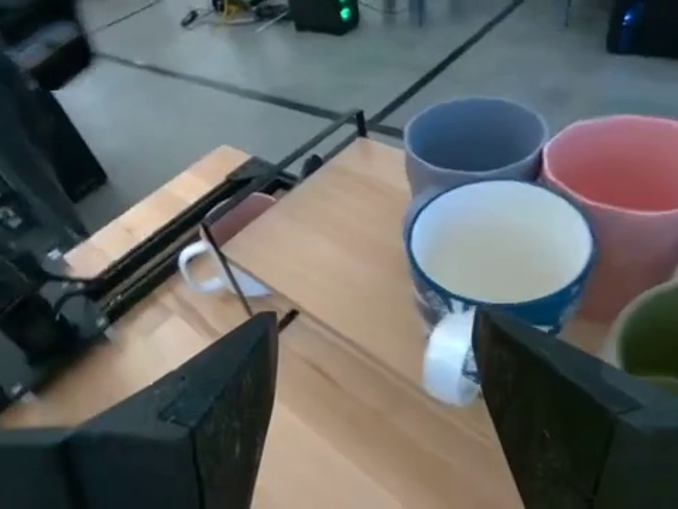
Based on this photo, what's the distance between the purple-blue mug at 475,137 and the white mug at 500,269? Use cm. About 15.4 centimetres.
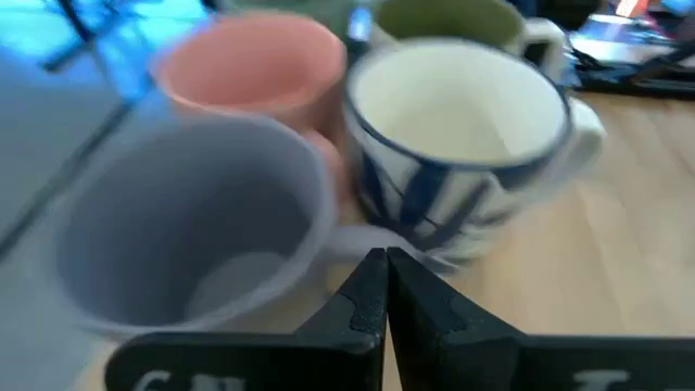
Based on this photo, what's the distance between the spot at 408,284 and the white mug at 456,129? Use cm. About 10.4 centimetres.
